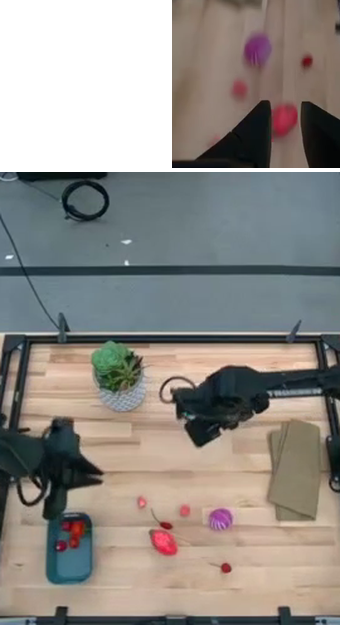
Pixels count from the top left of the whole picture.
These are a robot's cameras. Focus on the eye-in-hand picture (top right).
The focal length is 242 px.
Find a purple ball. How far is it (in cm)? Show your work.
Position in the image: (258, 48)
Endpoints: (251, 67), (263, 32)
Size in pixels = √((263 - 251)² + (67 - 32)²) = 37 px
Real size ≈ 7.3 cm
Distance from the camera = focal length · real size / size in pixels = 242 · 7.3 / 37 = 47.7 cm
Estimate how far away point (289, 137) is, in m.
0.419
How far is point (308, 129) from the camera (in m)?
0.092
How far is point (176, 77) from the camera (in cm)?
42.3
